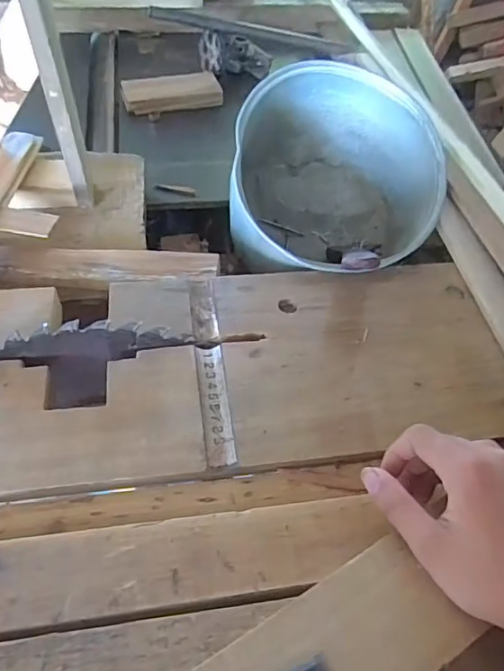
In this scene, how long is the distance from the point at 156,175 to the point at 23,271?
0.263 m

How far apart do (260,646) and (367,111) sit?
1.830 ft

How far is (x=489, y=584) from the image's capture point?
281mm

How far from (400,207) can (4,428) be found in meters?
0.518

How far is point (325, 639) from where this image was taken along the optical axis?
0.951 ft

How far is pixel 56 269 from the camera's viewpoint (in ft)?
1.702

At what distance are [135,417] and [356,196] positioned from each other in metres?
0.448

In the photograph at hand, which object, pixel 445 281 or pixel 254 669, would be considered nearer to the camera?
pixel 254 669

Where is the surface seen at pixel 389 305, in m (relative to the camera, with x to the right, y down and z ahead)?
(0.127, -0.028, 0.494)

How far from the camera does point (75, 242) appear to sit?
1.819ft

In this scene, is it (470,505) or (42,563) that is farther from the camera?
(42,563)

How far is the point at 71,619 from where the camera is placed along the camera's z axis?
31.9 cm

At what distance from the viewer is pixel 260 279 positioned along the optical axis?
50.4 cm

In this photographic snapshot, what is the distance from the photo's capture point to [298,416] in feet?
1.369

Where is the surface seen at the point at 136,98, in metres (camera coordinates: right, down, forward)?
(-0.170, -0.349, 0.787)

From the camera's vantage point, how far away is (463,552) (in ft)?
0.950

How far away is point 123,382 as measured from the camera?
42.3cm

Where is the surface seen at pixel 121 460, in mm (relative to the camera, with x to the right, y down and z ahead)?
(-94, 89, 384)

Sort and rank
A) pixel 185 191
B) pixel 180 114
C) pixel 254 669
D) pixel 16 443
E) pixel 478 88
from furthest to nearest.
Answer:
pixel 478 88 > pixel 180 114 > pixel 185 191 > pixel 16 443 > pixel 254 669

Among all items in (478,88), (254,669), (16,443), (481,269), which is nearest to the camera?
(254,669)

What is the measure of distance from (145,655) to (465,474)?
8.33 inches

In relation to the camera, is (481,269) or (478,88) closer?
(481,269)

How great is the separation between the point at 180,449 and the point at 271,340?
125 millimetres
